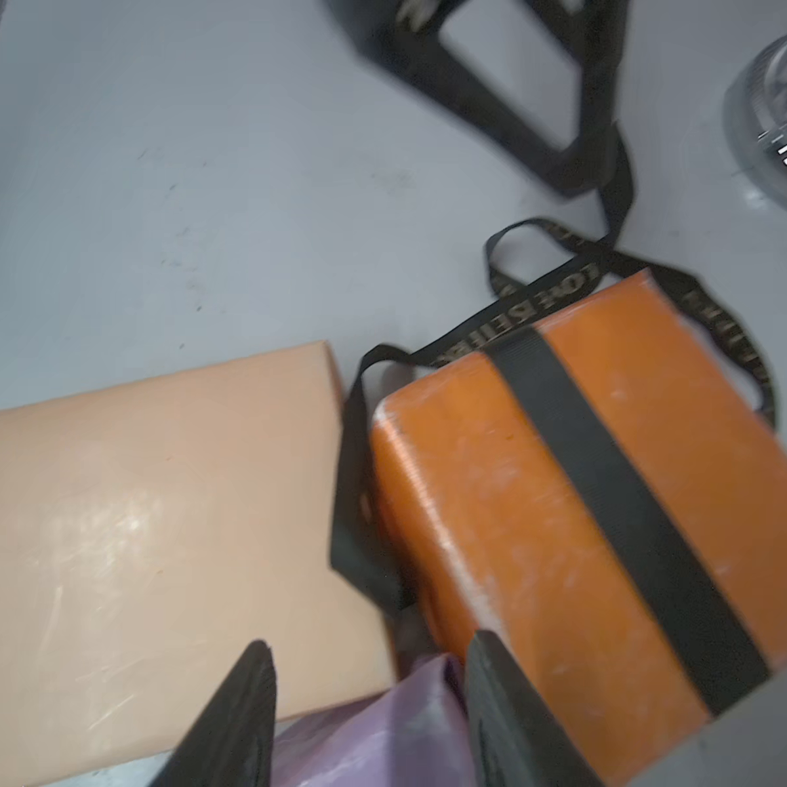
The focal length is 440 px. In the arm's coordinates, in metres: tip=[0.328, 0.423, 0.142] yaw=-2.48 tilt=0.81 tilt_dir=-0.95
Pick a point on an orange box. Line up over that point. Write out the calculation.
Orange box: at (536, 569)
Where the gripper would land: (322, 623)
Offset right in the image ~ 0.069 m
Offset up in the image ~ 0.017 m
Image right, in the arm's axes = (cos(yaw), sin(yaw)) = (cos(-2.48), sin(-2.48)) = (-0.789, -0.614)
Image up, in the arm's axes = (-sin(yaw), cos(yaw)) = (0.614, -0.789)
Move = offset right * image right + offset up * image up = 0.069 * (-0.789, -0.614) + 0.017 * (0.614, -0.789) = (-0.044, -0.056) m
Goal = tip + move = (0.328, 0.423) + (-0.044, -0.056) = (0.284, 0.367) m
Distance to move = sqrt((-0.044)**2 + (-0.056)**2) = 0.071 m
Already lined up (within 0.02 m)? 0.071 >= 0.02, so no
